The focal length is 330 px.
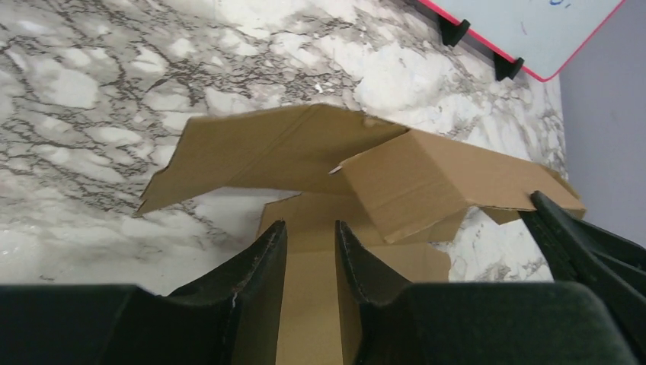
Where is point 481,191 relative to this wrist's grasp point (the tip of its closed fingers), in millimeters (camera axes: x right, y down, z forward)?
(79, -17, 3)

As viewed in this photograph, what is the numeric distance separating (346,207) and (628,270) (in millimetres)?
178

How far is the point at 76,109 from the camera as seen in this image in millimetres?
177

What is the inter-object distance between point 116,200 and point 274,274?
13.1 centimetres

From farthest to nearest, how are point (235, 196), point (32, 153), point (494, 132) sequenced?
point (494, 132) > point (235, 196) > point (32, 153)

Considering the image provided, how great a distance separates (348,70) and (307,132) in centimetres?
19.5

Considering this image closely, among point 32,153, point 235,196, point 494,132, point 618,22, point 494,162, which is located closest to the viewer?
point 32,153

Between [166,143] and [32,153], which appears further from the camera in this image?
[166,143]

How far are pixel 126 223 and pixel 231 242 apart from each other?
0.211ft

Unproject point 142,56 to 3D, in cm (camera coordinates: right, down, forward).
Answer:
(-11.2, -7.9, 20.0)

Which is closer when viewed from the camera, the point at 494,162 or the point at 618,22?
the point at 494,162

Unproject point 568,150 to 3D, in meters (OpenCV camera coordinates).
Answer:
(0.522, -0.076, 0.703)

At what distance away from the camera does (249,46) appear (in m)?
0.245

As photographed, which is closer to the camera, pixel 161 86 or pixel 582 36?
pixel 161 86

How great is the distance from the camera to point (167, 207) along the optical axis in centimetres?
20.1

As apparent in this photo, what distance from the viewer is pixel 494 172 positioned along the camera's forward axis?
18.3 centimetres

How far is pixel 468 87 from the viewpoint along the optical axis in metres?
0.445

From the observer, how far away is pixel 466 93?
1.448 ft

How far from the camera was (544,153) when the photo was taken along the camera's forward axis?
0.602m

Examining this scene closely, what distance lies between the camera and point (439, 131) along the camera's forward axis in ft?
1.289

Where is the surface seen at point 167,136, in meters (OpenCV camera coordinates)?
(-0.099, -0.031, 0.205)

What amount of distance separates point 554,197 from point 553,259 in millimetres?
59

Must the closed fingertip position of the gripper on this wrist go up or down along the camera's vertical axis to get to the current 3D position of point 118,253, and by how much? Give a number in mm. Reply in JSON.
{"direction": "down", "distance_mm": 19}

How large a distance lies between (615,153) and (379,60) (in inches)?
23.78

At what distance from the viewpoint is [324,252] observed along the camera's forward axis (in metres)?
0.264

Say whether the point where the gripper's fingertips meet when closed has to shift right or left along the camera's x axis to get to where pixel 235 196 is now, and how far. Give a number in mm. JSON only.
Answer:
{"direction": "left", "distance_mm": 56}

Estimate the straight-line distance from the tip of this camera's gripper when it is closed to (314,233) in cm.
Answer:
11.2
